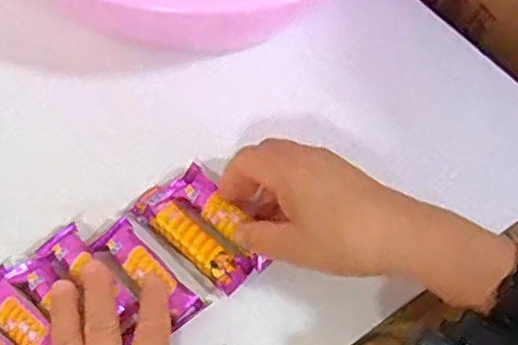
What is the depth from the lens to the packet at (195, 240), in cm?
41.9
